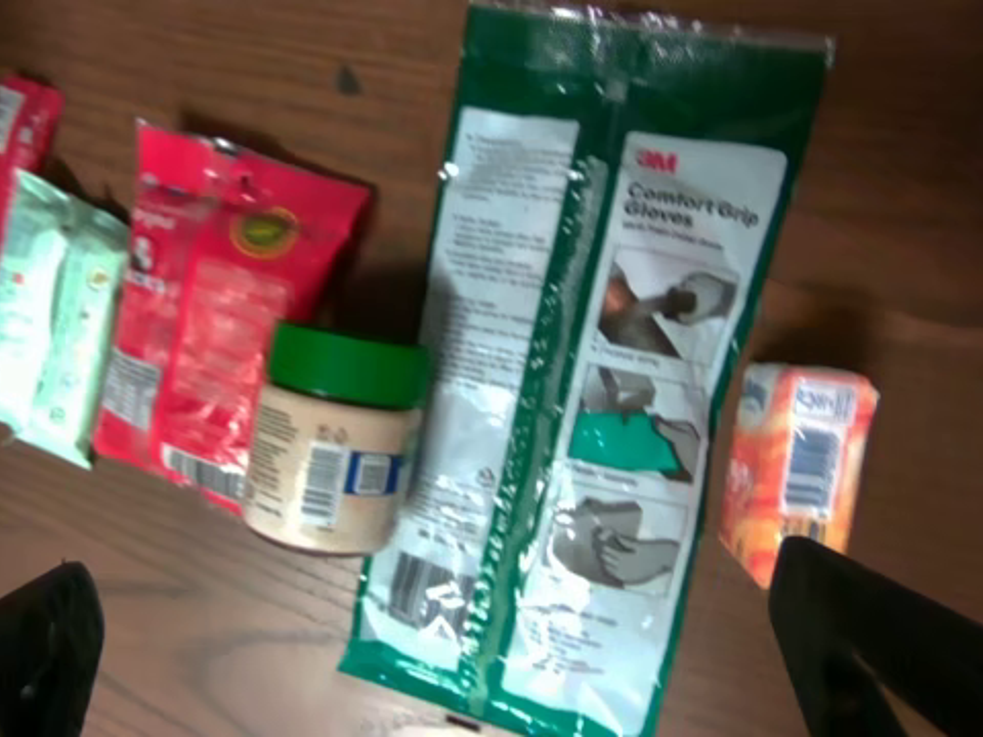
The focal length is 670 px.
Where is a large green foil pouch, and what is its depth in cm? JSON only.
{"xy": [633, 119], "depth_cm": 26.4}
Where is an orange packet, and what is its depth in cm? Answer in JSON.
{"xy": [805, 406], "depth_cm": 21.4}
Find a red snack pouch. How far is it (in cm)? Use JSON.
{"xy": [27, 103], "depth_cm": 34.0}
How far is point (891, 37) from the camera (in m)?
0.250
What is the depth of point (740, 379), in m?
0.267
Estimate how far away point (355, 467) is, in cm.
24.7
